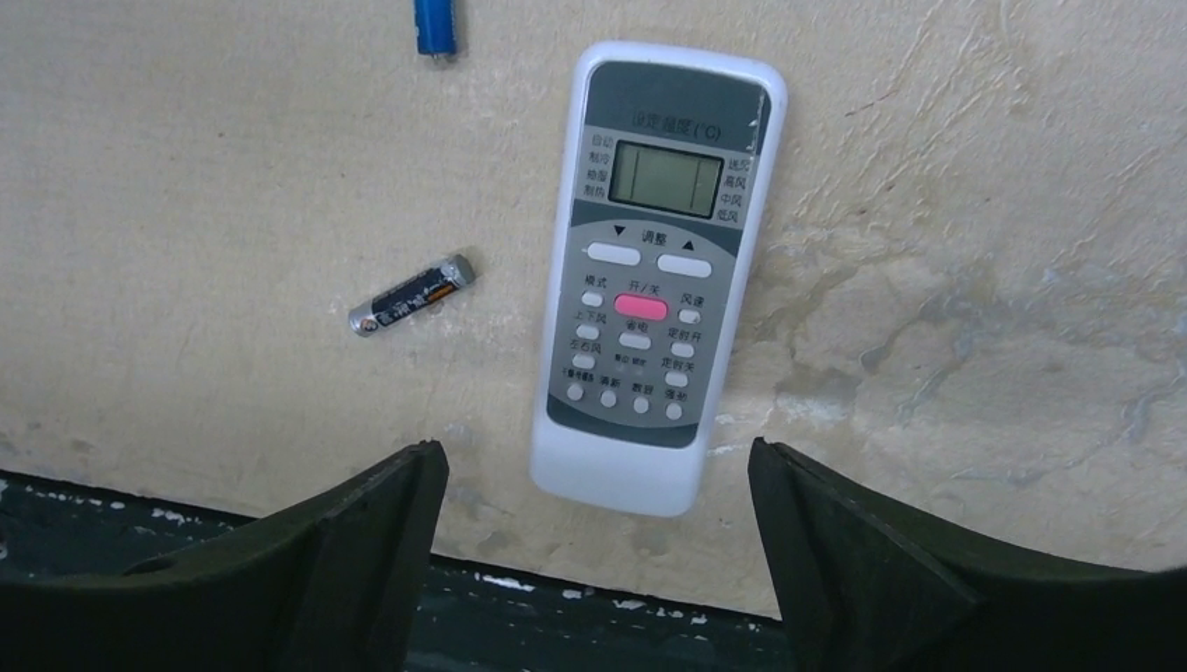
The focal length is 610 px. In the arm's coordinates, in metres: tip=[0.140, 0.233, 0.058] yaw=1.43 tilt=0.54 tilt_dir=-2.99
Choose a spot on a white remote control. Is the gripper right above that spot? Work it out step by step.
White remote control: at (678, 111)
Spot straight below the gripper: (616, 403)
Gap right in the picture ≈ 0.016 m
Gap up in the picture ≈ 0.079 m
Picture right, in the arm's axes = (cos(yaw), sin(yaw)) = (cos(1.43), sin(1.43)) = (0.140, 0.990)
Picture up, in the arm's axes = (-sin(yaw), cos(yaw)) = (-0.990, 0.140)
Move = gap right * picture right + gap up * picture up = 0.016 * (0.140, 0.990) + 0.079 * (-0.990, 0.140) = (-0.076, 0.027) m
New position = tip + move = (0.140, 0.233) + (-0.076, 0.027) = (0.064, 0.260) m
Length of the move = sqrt((-0.076)^2 + 0.027^2) = 0.081 m
Lined up (within 0.02 m)? 0.081 >= 0.02, so no
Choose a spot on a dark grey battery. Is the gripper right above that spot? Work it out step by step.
Dark grey battery: at (447, 276)
Spot straight below the gripper: (616, 403)
Gap right in the picture ≈ -0.051 m
Gap up in the picture ≈ 0.035 m
Picture right, in the arm's axes = (cos(yaw), sin(yaw)) = (cos(1.43), sin(1.43)) = (0.140, 0.990)
Picture up, in the arm's axes = (-sin(yaw), cos(yaw)) = (-0.990, 0.140)
Move = gap right * picture right + gap up * picture up = -0.051 * (0.140, 0.990) + 0.035 * (-0.990, 0.140) = (-0.042, -0.046) m
New position = tip + move = (0.140, 0.233) + (-0.042, -0.046) = (0.098, 0.187) m
Length of the move = sqrt((-0.042)^2 + (-0.046)^2) = 0.062 m
Lined up (within 0.02 m)? 0.062 >= 0.02, so no
